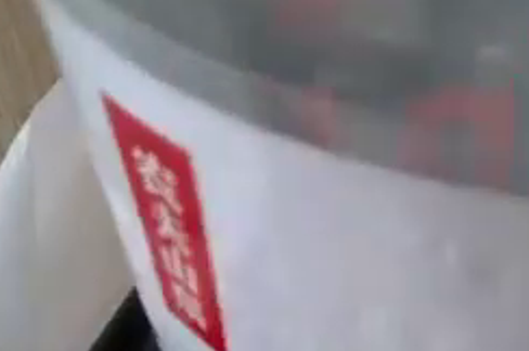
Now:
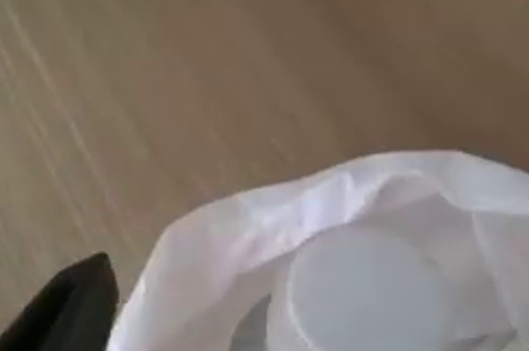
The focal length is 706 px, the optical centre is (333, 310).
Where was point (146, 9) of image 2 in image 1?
out of view
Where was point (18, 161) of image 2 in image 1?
out of view
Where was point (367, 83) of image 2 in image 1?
out of view
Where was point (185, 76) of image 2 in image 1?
out of view
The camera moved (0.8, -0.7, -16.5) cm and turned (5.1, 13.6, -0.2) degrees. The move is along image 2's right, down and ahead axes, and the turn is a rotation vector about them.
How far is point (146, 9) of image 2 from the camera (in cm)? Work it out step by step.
In image 1: out of view, so can't triangulate
Depth: about 45.6 cm
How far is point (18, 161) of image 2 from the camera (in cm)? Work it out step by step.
In image 1: out of view, so can't triangulate
Depth: about 38.4 cm
